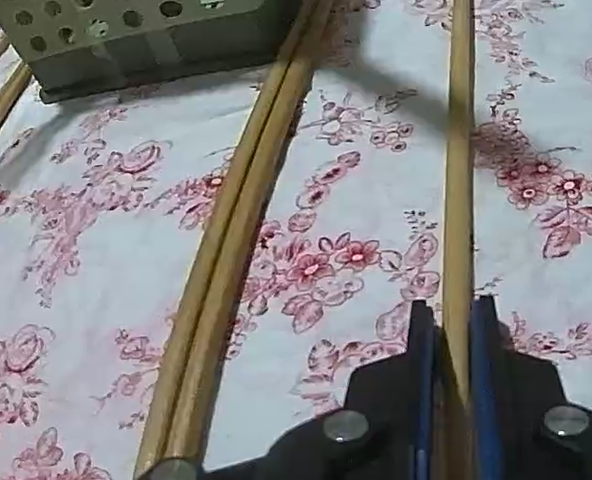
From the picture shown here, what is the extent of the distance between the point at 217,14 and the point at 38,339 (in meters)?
0.133

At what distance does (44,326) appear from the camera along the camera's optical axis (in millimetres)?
169

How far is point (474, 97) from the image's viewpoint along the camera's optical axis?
0.172 m

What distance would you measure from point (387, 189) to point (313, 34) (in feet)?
0.280

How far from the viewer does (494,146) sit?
0.158 m

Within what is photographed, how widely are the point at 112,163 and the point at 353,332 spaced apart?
0.391 ft

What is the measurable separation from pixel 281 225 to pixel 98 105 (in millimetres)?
121

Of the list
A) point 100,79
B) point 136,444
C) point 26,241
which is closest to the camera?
point 136,444

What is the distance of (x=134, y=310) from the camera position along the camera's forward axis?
16.2 cm

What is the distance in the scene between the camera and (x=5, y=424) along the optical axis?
0.153m

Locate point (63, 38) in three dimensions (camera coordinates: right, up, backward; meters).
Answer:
(-0.107, 0.082, -0.218)

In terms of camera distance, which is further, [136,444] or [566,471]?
[136,444]

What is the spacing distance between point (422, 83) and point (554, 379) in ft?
0.411

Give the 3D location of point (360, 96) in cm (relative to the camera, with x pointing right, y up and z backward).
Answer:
(2.1, 4.9, -18.7)

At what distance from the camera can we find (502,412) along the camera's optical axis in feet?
0.261

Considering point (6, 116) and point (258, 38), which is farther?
point (6, 116)

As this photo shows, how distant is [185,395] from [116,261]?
0.057 meters

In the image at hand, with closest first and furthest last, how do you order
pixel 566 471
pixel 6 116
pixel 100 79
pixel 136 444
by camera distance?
pixel 566 471 → pixel 136 444 → pixel 100 79 → pixel 6 116

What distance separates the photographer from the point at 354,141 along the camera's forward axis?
0.175 m

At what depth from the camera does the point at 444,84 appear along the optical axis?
7.06 inches

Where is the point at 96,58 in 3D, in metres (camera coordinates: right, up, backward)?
(-0.092, 0.075, -0.225)

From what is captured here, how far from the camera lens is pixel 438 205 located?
15.2 cm
